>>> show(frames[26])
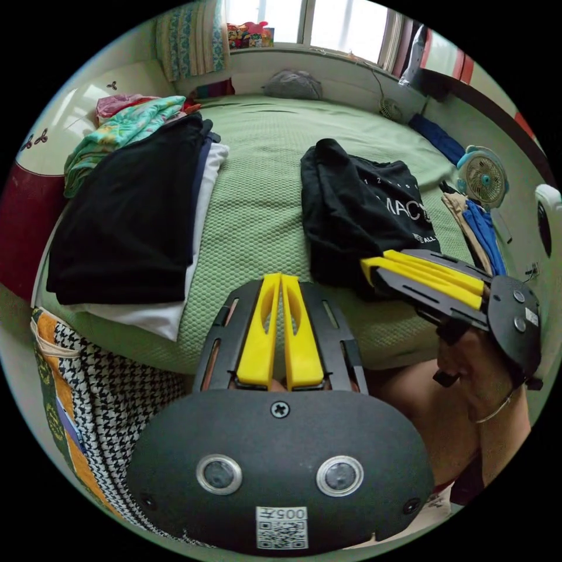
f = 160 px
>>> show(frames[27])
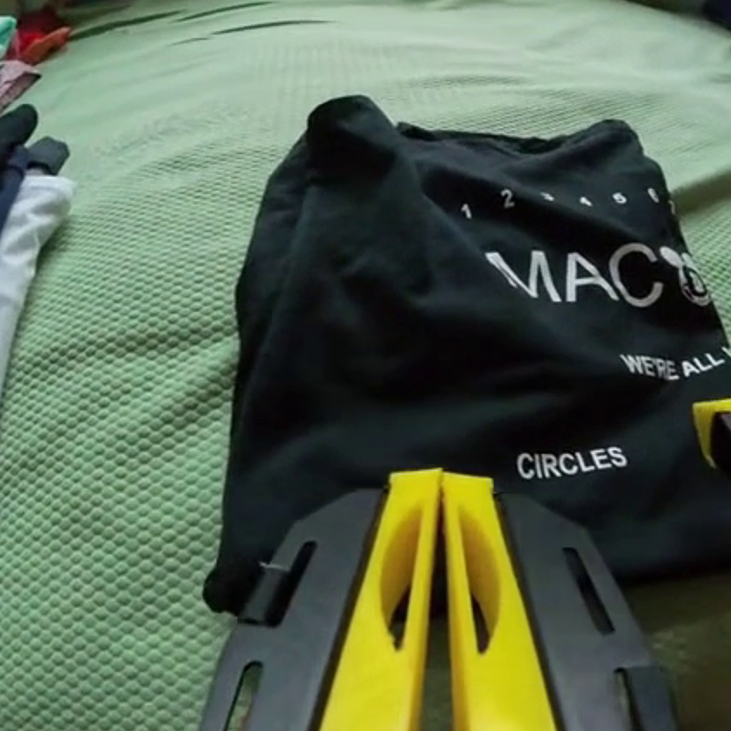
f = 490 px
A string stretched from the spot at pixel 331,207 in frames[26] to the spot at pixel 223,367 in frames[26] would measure 24.1 cm.
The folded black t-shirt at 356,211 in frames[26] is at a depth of 23.3 cm.
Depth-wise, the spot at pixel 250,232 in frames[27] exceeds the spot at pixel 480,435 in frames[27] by 11.6 cm.
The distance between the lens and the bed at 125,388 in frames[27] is 26.4 cm.
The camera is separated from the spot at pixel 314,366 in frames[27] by 24.2 cm.
